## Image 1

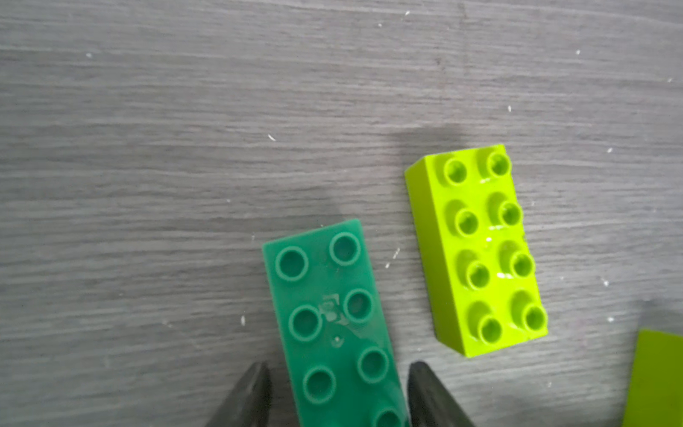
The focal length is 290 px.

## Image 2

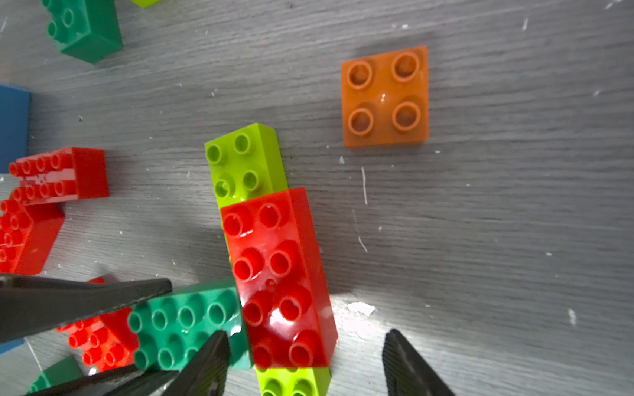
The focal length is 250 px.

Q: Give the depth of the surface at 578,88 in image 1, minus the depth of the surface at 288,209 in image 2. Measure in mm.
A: 42 mm
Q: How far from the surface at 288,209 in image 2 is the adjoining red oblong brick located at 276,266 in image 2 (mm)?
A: roughly 21 mm
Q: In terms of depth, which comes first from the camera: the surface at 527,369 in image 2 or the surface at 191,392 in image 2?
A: the surface at 191,392 in image 2
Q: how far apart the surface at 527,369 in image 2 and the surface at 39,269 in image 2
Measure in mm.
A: roughly 340 mm
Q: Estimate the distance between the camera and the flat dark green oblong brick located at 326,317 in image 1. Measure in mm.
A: roughly 80 mm
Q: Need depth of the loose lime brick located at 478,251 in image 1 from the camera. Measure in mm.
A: roughly 92 mm
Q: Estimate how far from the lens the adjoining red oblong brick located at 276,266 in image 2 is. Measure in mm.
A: roughly 97 mm
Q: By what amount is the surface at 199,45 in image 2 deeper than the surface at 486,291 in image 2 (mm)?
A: roughly 34 mm
